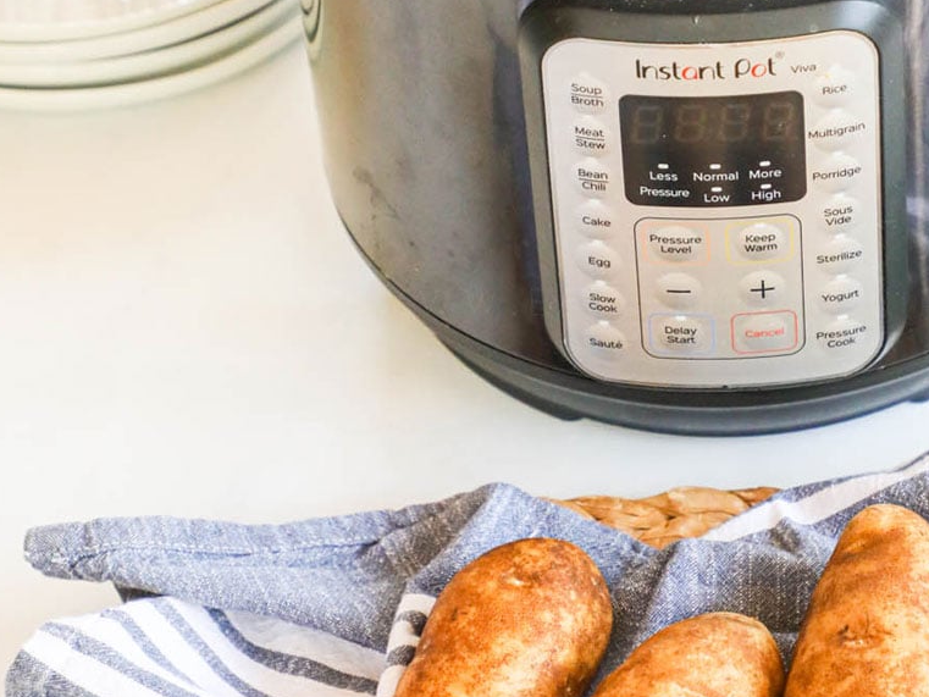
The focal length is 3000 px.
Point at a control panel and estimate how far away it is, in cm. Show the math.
Pixel: (717, 206)
Edge pixels: (654, 42), (784, 382)
Span in the image = √((784 − 654)² + (382 − 42)²) = 364 px
Actual span ≈ 10.6 cm
Distance from the camera = focal length × actual span ÷ span in the image = 3000 × 10.6 ÷ 364 = 87.4 cm
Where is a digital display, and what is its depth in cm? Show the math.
Pixel: (713, 149)
Edge pixels: (621, 151), (803, 148)
Span in the image = √((803 − 621)² + (151 − 148)²) = 182 px
Actual span ≈ 5.2 cm
Distance from the camera = focal length × actual span ÷ span in the image = 3000 × 5.2 ÷ 182 = 85.7 cm
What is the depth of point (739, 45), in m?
0.83
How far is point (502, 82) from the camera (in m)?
0.87
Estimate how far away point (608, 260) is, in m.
0.89
